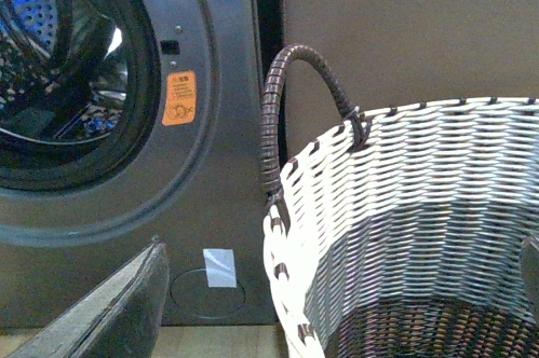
I want to know the distance between the gripper fingertips and the white woven basket near (470, 180). In cm, please. No need to be exact. Spell it out.

forty-one centimetres

